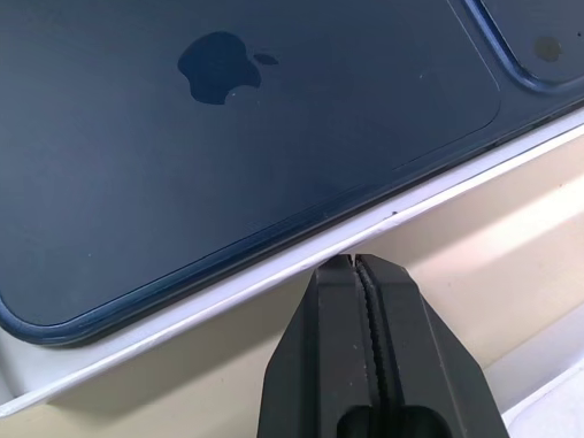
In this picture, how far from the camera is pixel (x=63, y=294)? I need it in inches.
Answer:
Around 3.8 in
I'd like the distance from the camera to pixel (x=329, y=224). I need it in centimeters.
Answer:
Around 10.4 cm
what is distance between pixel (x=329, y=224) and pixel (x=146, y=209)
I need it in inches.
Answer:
Around 1.6 in
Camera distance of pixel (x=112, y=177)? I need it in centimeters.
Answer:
Around 9.9 cm
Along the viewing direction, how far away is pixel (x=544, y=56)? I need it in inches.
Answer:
Around 4.8 in
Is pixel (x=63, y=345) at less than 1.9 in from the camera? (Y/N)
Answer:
N
